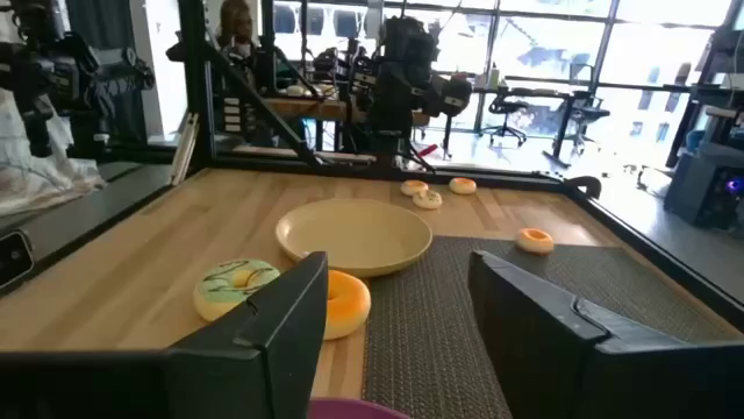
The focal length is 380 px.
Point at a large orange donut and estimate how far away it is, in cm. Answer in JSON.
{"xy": [343, 299], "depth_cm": 34.5}
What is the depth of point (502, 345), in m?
0.091
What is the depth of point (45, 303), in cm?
34.6
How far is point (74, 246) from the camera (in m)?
0.444
